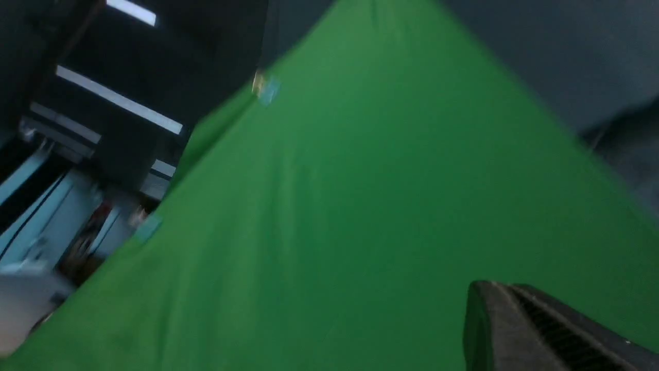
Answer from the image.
Q1. From this vantage point, how far off is the spot at pixel x=175, y=22?
a) 82 cm b) 50 cm c) 135 cm
A1. a)

Q2. How far is the spot at pixel x=204, y=81 from me, looking through this camera?
a) 268 cm b) 154 cm c) 89 cm d) 51 cm
A2. c)

Q3. How far does the spot at pixel x=601, y=98 lie from the point of view of this shot?
a) 12 cm b) 85 cm c) 23 cm d) 44 cm
A3. b)

Q4. Find the depth of the spot at pixel x=636, y=100.
a) 83 cm b) 15 cm c) 47 cm d) 27 cm
A4. a)

